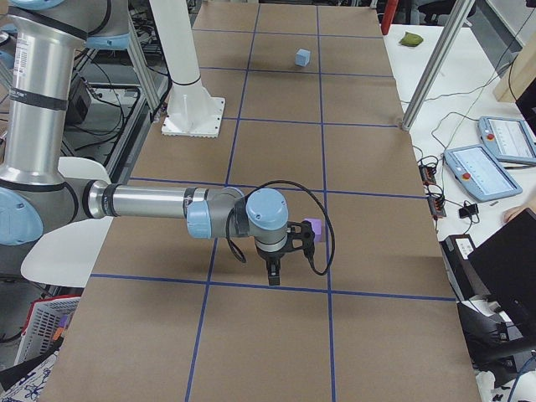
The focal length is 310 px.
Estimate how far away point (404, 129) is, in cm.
141.9
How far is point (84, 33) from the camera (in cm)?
56.2
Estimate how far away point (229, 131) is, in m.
1.429
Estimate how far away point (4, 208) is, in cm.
55.5
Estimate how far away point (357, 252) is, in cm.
108.2
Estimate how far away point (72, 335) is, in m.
0.927
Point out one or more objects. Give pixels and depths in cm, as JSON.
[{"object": "white laundry basket", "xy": [48, 318], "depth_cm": 165.1}, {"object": "green bean bag", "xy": [411, 39], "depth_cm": 203.6}, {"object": "black laptop", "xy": [505, 263], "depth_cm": 87.3}, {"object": "aluminium frame post", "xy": [459, 14], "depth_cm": 101.9}]
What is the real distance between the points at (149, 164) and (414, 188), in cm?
109.3
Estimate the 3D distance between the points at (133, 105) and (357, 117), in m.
1.957
